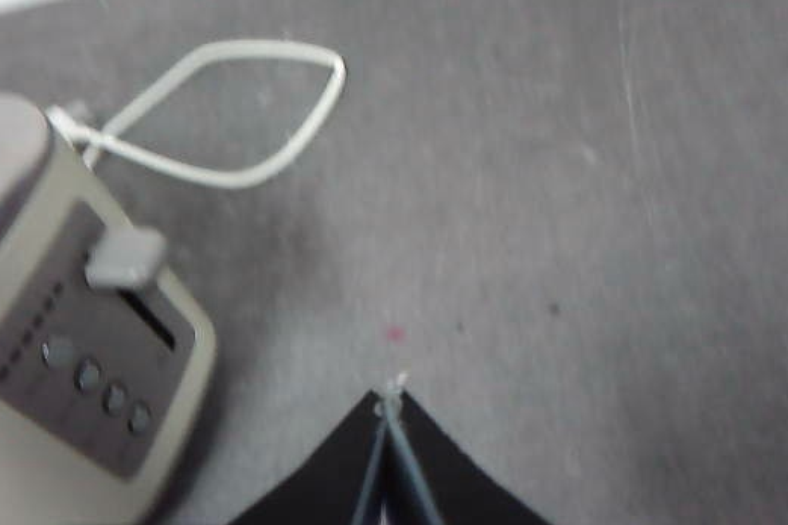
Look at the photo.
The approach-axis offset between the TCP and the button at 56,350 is 12cm.
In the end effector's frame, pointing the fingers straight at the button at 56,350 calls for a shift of 13cm left and 5cm down.
